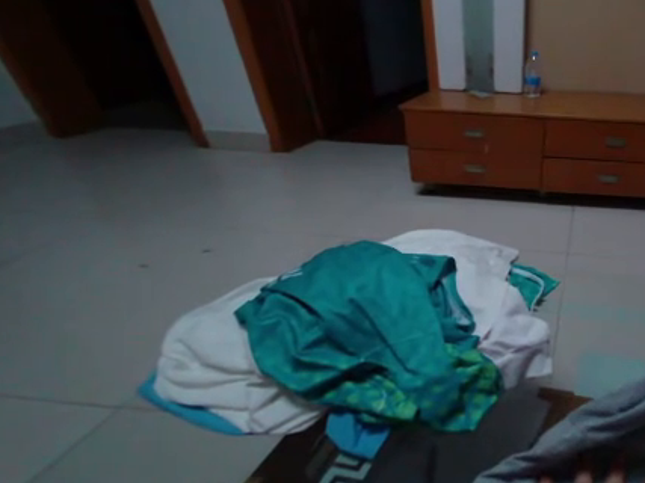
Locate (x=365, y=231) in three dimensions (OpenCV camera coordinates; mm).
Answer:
(144, -45, 1812)

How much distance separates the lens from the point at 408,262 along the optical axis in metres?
0.598

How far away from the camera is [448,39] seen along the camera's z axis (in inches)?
72.15

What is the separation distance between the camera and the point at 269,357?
1.785ft

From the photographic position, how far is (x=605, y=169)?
147.4 centimetres

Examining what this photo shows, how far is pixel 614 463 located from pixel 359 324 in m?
0.303

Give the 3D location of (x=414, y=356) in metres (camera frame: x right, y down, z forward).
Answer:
(0.089, 0.157, 0.505)

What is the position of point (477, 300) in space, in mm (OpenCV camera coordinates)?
(171, 96, 551)

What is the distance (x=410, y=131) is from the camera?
1791mm

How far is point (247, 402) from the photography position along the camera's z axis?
0.553m

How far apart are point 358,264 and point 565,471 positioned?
0.355m

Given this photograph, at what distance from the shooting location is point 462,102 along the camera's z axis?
1.980 meters

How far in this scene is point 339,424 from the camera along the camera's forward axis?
1.664 feet

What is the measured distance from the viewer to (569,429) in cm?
36.4
